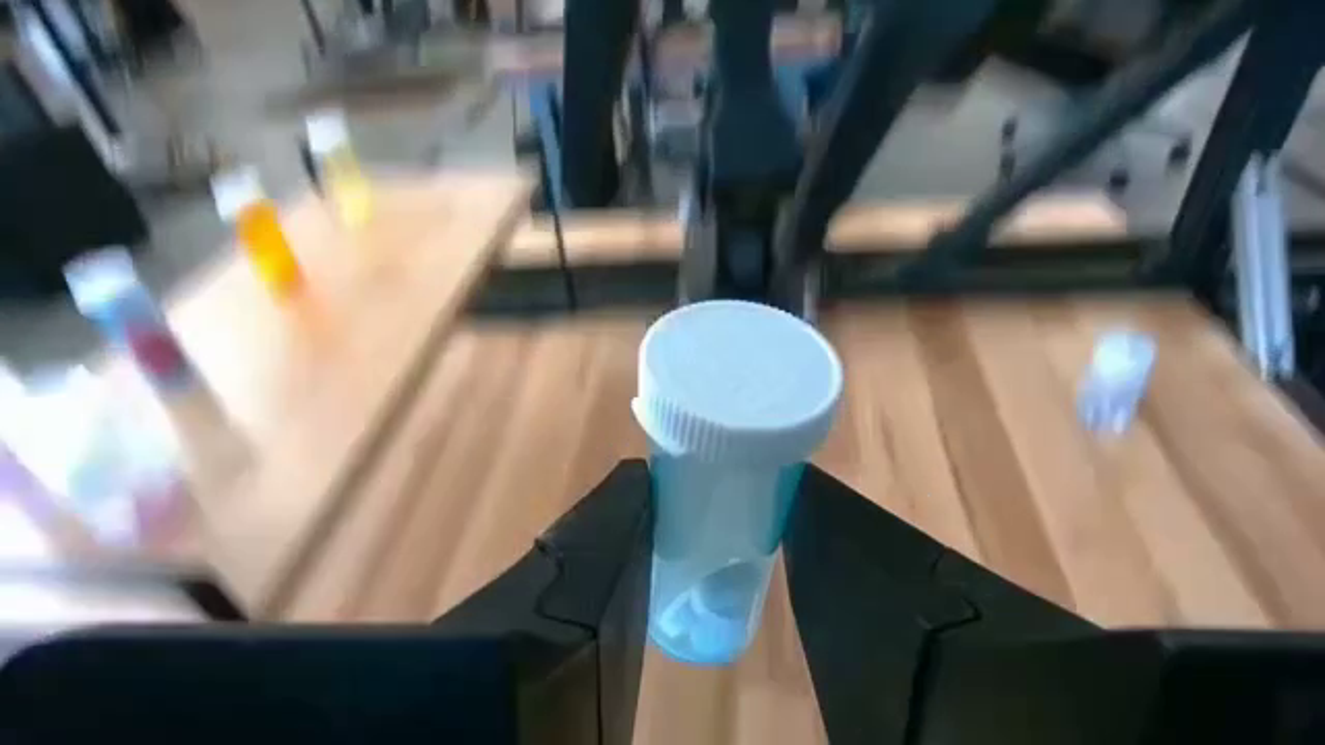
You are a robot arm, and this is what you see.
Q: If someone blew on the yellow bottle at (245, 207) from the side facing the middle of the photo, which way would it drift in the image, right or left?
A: left
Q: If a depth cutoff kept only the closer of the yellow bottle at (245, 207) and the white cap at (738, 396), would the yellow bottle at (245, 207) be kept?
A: no
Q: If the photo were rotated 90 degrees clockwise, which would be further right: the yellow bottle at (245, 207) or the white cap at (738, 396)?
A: the yellow bottle
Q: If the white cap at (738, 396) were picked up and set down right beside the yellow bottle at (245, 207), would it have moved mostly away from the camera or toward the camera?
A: away from the camera
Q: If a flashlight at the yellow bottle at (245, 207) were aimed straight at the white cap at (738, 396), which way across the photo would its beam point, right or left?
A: right
